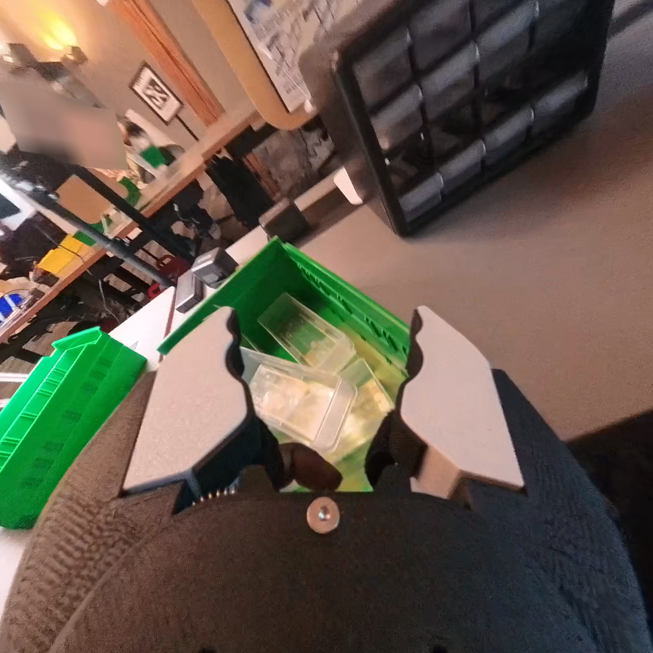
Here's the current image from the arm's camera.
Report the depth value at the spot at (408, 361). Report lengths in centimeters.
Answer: 10.4 cm
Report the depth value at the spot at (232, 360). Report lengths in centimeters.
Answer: 9.4 cm
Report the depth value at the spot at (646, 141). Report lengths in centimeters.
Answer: 28.4 cm
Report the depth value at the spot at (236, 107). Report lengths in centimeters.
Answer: 175.2 cm
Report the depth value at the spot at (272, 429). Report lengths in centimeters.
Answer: 22.8 cm
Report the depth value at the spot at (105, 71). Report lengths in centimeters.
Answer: 394.9 cm
